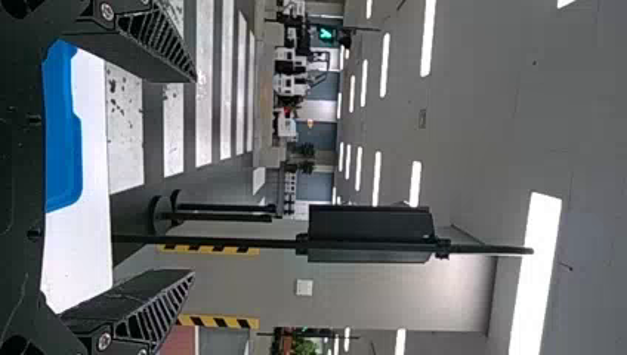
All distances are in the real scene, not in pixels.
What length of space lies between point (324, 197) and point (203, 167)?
6783 mm

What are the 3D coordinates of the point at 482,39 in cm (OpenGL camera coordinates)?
(152.4, 123.7, -287.2)

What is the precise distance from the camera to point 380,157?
631.5 cm

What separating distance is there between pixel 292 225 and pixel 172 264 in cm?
95.7

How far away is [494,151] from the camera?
2.615 metres

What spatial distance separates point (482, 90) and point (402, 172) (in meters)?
2.171

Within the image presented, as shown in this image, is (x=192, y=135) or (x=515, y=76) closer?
(x=515, y=76)

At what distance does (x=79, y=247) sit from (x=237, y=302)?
2.121m

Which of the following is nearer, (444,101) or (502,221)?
(502,221)

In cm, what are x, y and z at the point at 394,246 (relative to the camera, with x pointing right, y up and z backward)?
(42.5, -37.6, -170.3)

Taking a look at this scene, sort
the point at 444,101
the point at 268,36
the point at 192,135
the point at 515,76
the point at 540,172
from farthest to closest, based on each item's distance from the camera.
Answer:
the point at 268,36
the point at 444,101
the point at 192,135
the point at 515,76
the point at 540,172

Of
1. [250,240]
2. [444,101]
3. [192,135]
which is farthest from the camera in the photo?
[444,101]

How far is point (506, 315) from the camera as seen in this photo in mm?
2313

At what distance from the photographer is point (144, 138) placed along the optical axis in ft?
7.027

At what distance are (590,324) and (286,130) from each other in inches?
262.36

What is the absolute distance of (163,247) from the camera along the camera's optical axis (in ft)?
7.814

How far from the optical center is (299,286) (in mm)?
2449

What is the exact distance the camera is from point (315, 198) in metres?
9.919

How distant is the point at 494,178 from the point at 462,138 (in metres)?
0.699

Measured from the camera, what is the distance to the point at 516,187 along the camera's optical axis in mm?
2315

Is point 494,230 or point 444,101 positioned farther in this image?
point 444,101

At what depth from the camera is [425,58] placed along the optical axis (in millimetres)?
4234

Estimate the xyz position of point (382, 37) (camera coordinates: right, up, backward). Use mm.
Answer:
(1383, 2813, -6491)
